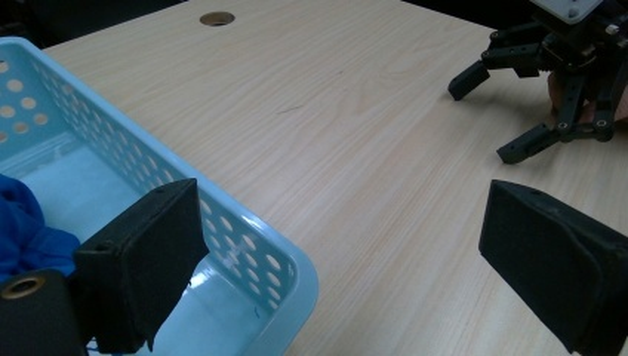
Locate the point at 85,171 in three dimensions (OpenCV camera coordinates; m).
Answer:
(-0.186, -0.006, 0.259)

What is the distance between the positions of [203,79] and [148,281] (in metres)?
0.327

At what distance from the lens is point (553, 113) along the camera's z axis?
0.332 metres

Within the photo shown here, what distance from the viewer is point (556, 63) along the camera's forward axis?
0.886ft

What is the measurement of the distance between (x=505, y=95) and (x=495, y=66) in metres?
0.055

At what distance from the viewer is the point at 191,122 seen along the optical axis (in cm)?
30.5

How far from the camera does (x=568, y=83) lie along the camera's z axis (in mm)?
259

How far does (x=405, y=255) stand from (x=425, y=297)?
0.030 meters

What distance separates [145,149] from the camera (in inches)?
6.68

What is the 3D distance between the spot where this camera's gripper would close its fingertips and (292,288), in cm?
3.8

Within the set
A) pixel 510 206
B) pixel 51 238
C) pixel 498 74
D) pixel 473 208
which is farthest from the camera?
pixel 498 74

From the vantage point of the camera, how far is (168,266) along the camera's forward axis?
0.248ft

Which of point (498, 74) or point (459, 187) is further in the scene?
point (498, 74)

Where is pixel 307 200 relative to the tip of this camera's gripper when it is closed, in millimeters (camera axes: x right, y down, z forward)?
(-15, 10, 135)

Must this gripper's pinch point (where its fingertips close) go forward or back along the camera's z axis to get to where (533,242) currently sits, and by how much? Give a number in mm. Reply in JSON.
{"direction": "back", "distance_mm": 38}

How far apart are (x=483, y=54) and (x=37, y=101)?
1.328 ft

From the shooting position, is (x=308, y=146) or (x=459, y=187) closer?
(x=459, y=187)

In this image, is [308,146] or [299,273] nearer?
[299,273]

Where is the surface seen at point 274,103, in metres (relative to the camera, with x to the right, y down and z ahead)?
(-0.040, -0.077, 0.330)

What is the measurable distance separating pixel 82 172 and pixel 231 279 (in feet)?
0.531

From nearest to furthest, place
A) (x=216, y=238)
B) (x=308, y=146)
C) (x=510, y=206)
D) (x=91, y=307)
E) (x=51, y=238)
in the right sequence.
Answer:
(x=91, y=307)
(x=510, y=206)
(x=216, y=238)
(x=51, y=238)
(x=308, y=146)

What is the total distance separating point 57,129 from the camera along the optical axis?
0.278 m

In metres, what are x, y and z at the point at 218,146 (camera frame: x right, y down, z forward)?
(-0.085, -0.029, 0.285)

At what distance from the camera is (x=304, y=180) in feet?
0.862

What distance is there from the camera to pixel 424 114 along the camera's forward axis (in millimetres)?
327

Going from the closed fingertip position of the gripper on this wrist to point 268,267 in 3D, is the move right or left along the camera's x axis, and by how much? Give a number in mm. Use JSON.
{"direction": "left", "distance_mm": 30}

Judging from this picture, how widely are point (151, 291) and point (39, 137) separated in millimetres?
290
